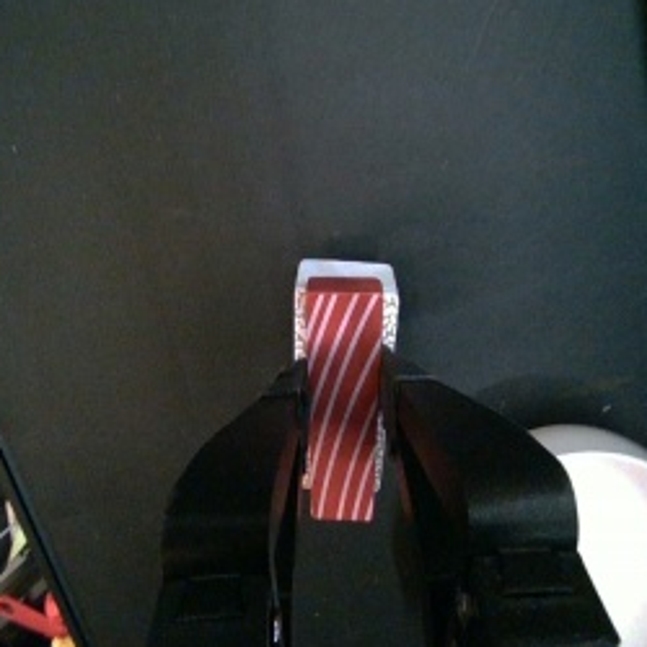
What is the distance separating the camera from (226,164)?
0.520 feet

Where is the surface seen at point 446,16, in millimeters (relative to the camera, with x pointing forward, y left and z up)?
(143, -44, 82)

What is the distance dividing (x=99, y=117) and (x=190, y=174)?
3.8 cm

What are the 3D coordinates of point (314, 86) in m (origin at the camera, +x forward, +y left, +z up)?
(0.150, 0.003, 0.066)

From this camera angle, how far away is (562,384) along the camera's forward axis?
0.172m

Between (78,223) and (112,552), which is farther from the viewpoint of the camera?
(112,552)

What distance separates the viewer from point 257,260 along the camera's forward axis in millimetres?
167

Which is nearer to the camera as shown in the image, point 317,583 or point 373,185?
point 373,185

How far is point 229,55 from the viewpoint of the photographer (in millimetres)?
149

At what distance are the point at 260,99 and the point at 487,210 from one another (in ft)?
0.305

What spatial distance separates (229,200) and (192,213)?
16 millimetres

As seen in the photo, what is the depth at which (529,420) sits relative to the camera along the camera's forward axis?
17.8 cm

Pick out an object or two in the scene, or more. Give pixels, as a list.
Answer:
- salmon sushi (342, 397)

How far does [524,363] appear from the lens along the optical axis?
0.171m

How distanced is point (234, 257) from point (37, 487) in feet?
0.456

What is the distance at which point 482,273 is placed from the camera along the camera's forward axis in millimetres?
164

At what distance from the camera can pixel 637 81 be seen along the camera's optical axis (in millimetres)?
144
